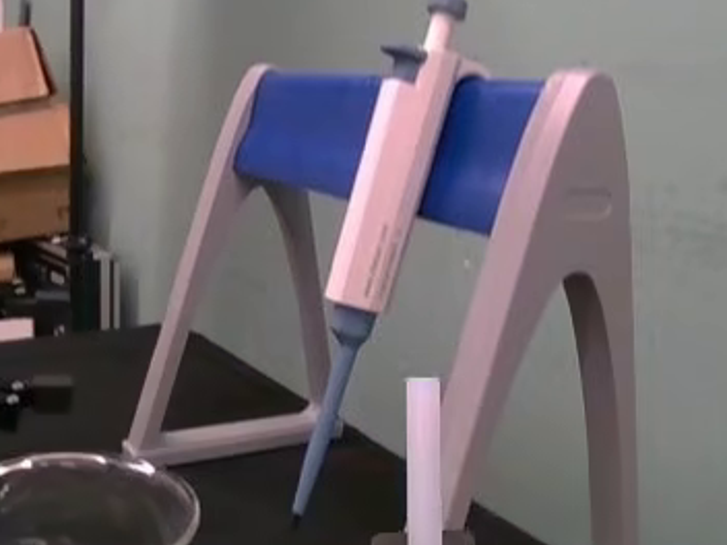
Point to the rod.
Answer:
(422,477)

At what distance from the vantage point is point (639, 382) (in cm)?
74.8

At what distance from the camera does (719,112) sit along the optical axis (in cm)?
66.7

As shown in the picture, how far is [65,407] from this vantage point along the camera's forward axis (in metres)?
0.408

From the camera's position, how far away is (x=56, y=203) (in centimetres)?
184.7

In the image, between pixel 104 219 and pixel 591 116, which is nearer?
pixel 591 116

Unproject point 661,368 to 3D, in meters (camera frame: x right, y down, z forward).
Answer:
(0.269, 0.087, 0.729)

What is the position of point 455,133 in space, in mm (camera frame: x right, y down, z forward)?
(41, -62, 363)

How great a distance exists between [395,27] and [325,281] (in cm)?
35.4

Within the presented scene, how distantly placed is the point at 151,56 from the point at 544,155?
4.657 feet

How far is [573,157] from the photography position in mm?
311

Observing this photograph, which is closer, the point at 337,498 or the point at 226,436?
the point at 337,498

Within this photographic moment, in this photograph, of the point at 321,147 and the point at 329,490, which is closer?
the point at 321,147

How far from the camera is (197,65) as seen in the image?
4.702 feet

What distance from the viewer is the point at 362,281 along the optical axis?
1.173 ft

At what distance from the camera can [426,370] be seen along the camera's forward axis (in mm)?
978

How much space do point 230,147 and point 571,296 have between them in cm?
26.8

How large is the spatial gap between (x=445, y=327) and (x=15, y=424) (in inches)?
24.09
